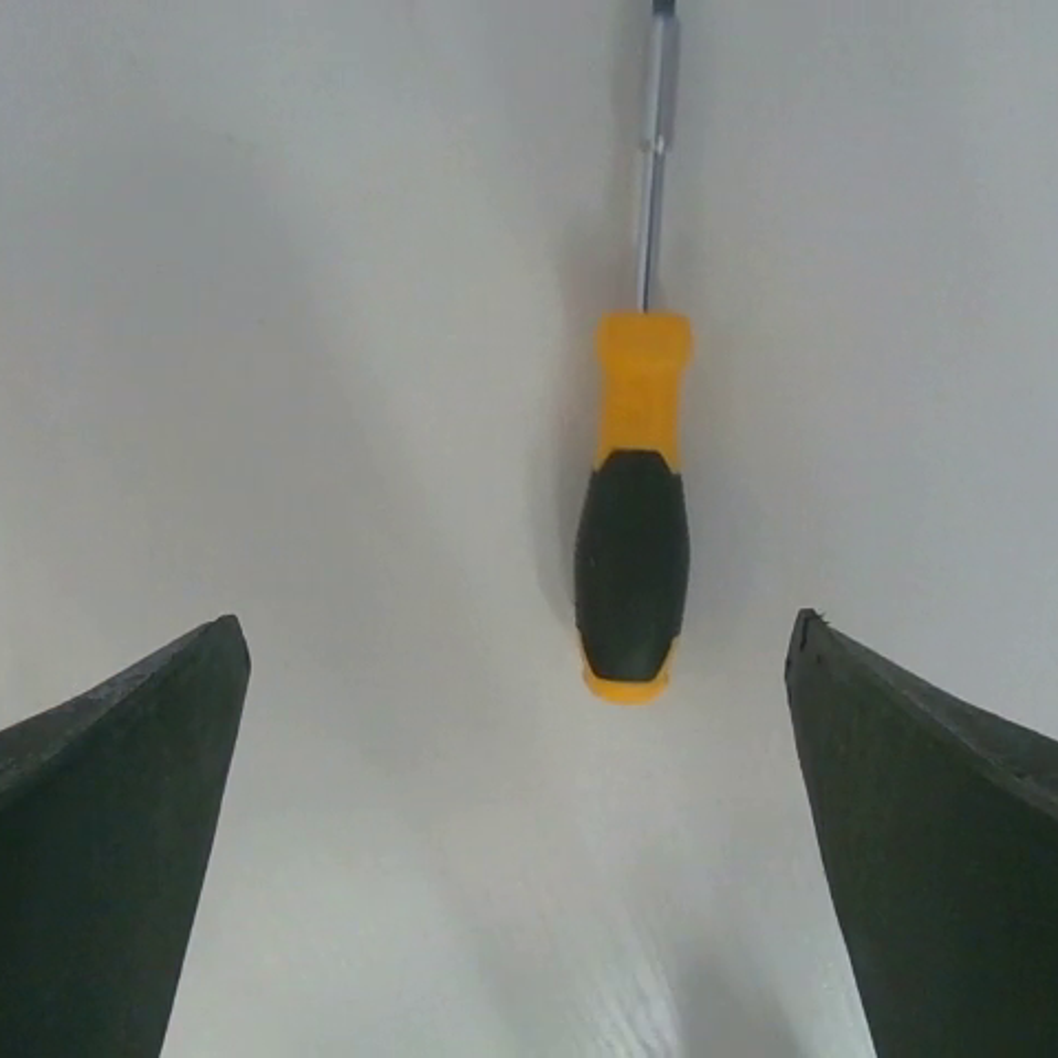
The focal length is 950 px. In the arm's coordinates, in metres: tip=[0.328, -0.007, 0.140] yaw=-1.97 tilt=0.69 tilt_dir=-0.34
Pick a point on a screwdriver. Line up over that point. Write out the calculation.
Screwdriver: pixel (631, 527)
Going straight down, the gripper lands at: (538, 494)
Offset right in the picture ≈ 0.026 m
Offset up in the picture ≈ -0.004 m
Picture right, in the arm's axes = (cos(yaw), sin(yaw)) = (cos(-1.97), sin(-1.97)) = (-0.389, -0.921)
Picture up, in the arm's axes = (-sin(yaw), cos(yaw)) = (0.921, -0.389)
Move = offset right * picture right + offset up * picture up = 0.026 * (-0.389, -0.921) + (-0.004) * (0.921, -0.389) = (-0.014, -0.022) m
New position = tip + move = (0.328, -0.007) + (-0.014, -0.022) = (0.314, -0.029) m
Length of the move = sqrt((-0.014)^2 + (-0.022)^2) = 0.026 m
Lined up already (within 0.02 m)? 0.026 >= 0.02, so no
